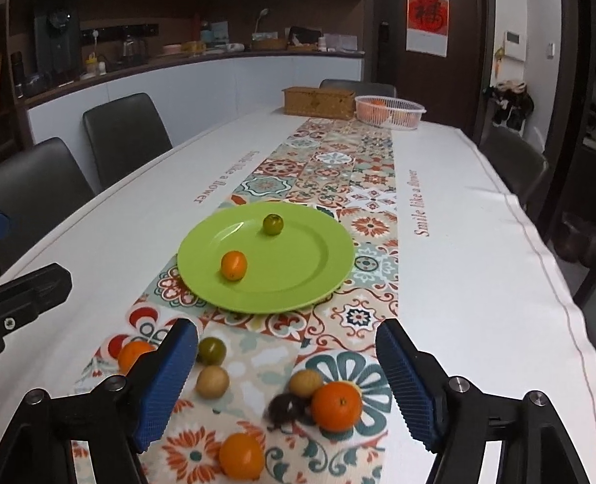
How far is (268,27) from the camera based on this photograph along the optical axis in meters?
1.877

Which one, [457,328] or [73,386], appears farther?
[457,328]

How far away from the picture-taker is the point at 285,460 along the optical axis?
187mm

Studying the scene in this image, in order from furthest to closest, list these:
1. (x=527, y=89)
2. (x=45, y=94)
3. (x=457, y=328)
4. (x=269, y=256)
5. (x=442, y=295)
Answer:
(x=527, y=89) > (x=45, y=94) > (x=269, y=256) > (x=442, y=295) > (x=457, y=328)

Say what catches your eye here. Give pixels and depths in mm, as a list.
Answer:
- white basket [391,111]: 926 mm
- green plate [307,275]: 352 mm
- wicker box [320,101]: 1010 mm
- green citrus [273,224]: 403 mm

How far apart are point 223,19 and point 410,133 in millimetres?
1962

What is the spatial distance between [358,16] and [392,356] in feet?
7.639

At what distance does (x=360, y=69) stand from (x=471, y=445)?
2.074 meters

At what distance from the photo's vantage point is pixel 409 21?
5.749ft

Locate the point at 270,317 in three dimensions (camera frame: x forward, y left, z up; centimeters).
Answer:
(30.7, 2.8, -7.8)

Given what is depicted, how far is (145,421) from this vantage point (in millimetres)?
63

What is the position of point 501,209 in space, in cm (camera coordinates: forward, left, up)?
(51.5, -41.2, 6.4)

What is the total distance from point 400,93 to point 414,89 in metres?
0.128

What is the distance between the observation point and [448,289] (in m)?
0.339

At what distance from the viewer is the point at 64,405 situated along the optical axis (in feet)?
0.188

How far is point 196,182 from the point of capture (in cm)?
57.9

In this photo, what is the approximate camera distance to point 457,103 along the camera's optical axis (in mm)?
2011

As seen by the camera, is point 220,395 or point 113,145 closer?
point 220,395
